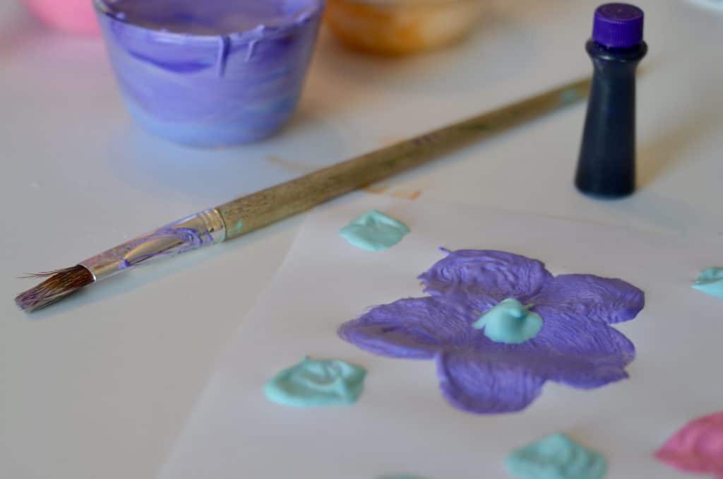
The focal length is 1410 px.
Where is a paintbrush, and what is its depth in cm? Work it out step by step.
Pixel: (289, 196)
Edges: (15, 300), (588, 83)
Span in pixels = √((588 - 15)² + (300 - 83)²) = 613 px
True span ≈ 18.4 cm
Distance = focal length × true span / span in pixels = 1410 × 18.4 / 613 = 42.3 cm
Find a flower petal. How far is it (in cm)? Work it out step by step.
Pixel: (412, 327)
Edges: (339, 334), (476, 318)
Span in pixels = √((476 - 339)² + (334 - 318)²) = 138 px
True span ≈ 3.7 cm
Distance = focal length × true span / span in pixels = 1410 × 3.7 / 138 = 37.8 cm
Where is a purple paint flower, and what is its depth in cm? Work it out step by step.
Pixel: (498, 362)
Edges: (339, 330), (634, 317)
Span in pixels = √((634 - 339)² + (330 - 317)²) = 295 px
True span ≈ 7.9 cm
Distance = focal length × true span / span in pixels = 1410 × 7.9 / 295 = 37.8 cm
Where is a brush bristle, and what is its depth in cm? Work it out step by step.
Pixel: (54, 287)
Edges: (16, 304), (90, 271)
Span in pixels = √((90 - 16)² + (304 - 271)²) = 81 px
True span ≈ 2.2 cm
Distance = focal length × true span / span in pixels = 1410 × 2.2 / 81 = 38.3 cm
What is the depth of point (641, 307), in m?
0.384
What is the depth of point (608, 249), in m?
0.409
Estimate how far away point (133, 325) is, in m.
0.384
